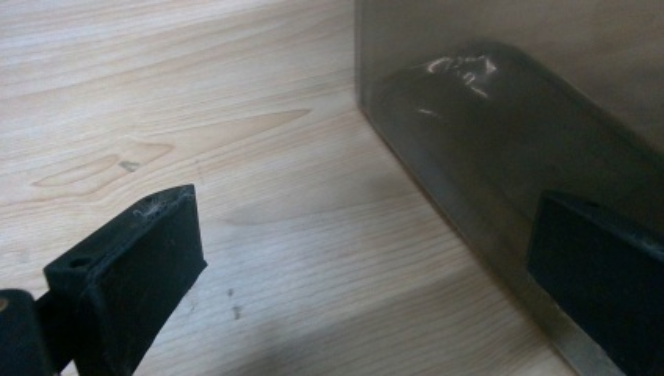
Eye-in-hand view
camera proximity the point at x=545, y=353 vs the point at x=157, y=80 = point at x=545, y=353
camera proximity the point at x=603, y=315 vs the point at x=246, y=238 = point at x=603, y=315
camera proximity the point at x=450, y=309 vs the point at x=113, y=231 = point at x=113, y=231
